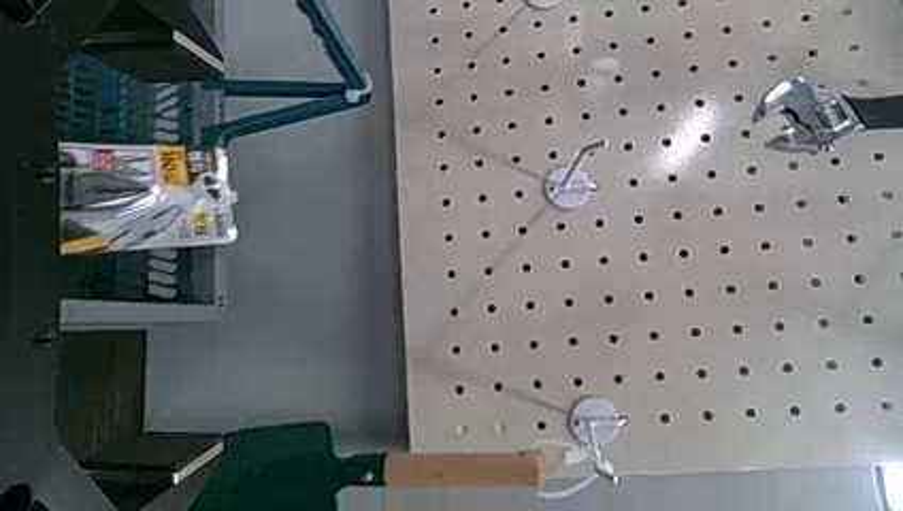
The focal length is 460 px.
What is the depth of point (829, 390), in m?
0.313
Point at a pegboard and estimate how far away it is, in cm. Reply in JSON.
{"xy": [691, 301], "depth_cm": 33.2}
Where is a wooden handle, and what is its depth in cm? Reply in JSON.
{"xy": [437, 471], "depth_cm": 25.3}
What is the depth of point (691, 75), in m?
0.357
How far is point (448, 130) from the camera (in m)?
0.376
